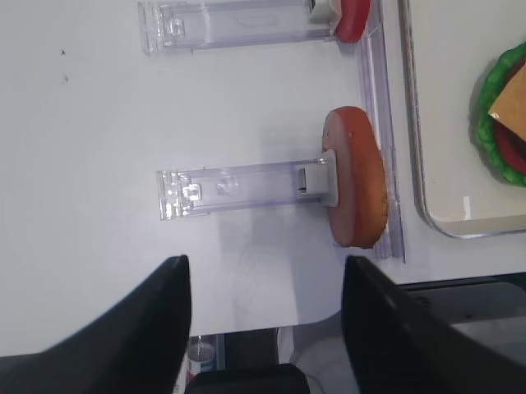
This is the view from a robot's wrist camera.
gripper to the cheese move?? left right up down fwd back
I need it in cm. Reply in plain English.
The three-part move needed to put the fingertips on the cheese is 16.9 cm right, 1.3 cm up and 17.5 cm forward.
